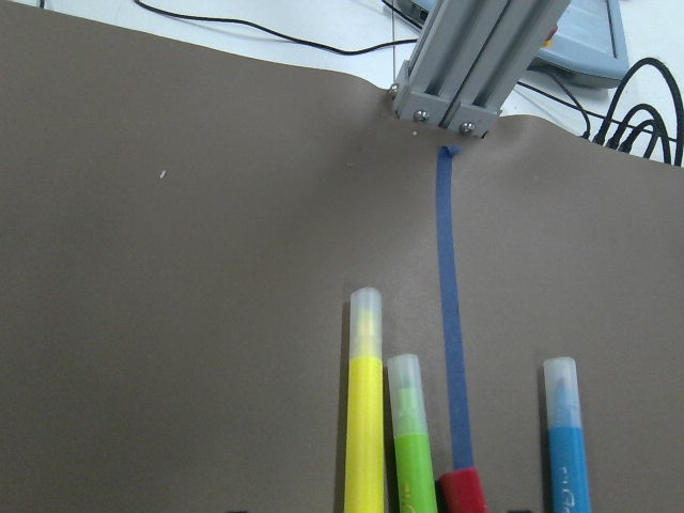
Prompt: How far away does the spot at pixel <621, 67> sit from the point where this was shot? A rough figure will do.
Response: About 60 cm.

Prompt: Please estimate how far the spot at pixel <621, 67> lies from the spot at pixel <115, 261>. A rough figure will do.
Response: Straight line: 62 cm.

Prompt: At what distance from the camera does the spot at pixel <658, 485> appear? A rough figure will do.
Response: It's 25 cm away.

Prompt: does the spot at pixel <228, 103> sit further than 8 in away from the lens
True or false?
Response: true

